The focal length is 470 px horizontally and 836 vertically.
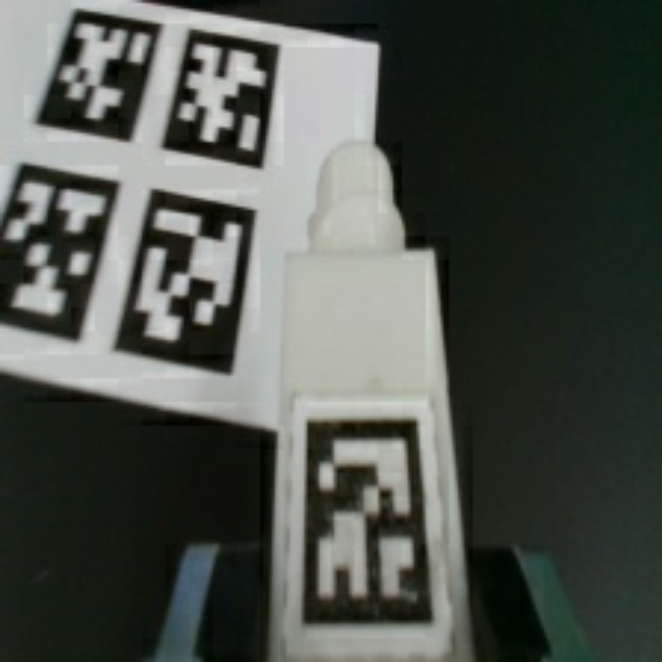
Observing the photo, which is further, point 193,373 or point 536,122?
point 536,122

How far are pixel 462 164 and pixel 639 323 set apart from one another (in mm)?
83

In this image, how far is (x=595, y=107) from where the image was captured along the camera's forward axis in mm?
235

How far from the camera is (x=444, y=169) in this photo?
0.219 meters

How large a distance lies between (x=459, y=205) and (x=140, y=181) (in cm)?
14.5

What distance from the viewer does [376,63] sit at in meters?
0.240

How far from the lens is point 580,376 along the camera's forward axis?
0.188 m

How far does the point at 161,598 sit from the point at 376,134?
0.147 metres

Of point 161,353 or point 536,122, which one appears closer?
point 161,353

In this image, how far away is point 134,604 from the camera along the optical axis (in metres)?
0.157

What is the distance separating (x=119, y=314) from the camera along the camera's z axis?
0.625ft

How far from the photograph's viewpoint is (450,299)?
197mm

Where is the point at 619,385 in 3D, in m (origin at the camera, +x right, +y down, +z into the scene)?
(0.113, 0.014, 0.187)

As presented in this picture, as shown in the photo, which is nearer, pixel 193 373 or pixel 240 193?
pixel 193 373

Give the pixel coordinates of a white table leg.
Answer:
(362, 341)

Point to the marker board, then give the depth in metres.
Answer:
(149, 208), 0.207 metres

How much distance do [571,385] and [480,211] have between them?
0.188 feet

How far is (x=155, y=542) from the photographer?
0.163m

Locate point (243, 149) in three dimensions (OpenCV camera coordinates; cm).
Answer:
(-4.3, -4.7, 21.9)
